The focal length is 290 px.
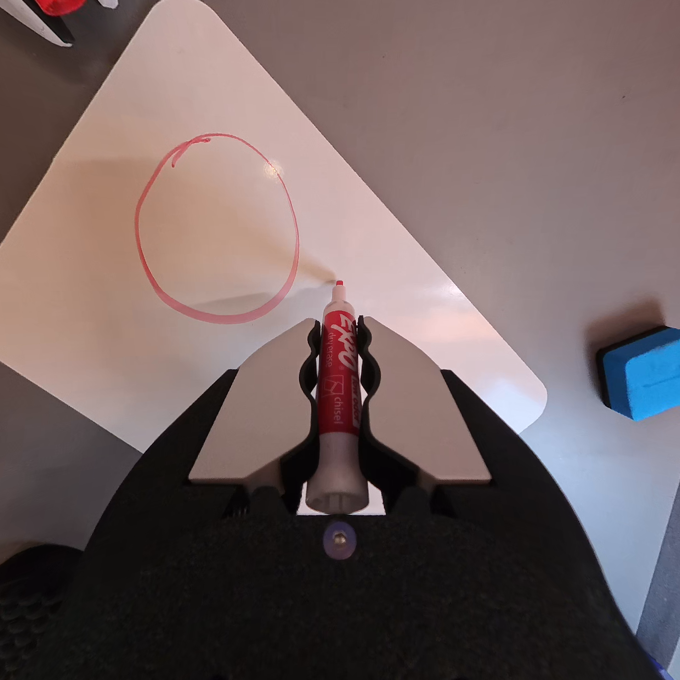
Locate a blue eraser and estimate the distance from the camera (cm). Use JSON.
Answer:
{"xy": [642, 371], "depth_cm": 17.9}

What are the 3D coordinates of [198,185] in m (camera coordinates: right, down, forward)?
(-0.078, -0.085, 0.157)

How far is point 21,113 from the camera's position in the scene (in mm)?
145

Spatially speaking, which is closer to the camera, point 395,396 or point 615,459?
point 395,396

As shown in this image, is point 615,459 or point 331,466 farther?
point 615,459

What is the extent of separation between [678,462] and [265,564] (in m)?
0.34

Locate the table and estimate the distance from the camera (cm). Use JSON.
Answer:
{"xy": [515, 147], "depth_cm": 15.9}

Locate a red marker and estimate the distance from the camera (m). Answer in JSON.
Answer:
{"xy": [338, 371], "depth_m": 0.108}

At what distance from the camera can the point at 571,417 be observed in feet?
0.69

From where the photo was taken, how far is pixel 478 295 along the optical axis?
0.597ft

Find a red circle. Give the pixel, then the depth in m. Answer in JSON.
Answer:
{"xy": [217, 228], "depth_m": 0.163}

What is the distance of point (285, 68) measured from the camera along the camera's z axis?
0.475 ft

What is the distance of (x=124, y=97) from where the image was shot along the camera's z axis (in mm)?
145

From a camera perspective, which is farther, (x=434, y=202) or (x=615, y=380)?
(x=615, y=380)

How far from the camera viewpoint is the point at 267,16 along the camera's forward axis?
139 mm

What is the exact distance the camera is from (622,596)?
0.882 ft

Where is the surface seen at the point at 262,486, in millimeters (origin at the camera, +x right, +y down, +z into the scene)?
(-18, 33, 64)

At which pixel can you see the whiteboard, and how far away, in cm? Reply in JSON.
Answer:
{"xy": [92, 331], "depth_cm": 17.7}

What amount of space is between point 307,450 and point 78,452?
224 millimetres

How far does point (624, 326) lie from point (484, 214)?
127mm

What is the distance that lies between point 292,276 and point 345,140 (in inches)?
3.12

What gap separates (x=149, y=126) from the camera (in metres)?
0.15
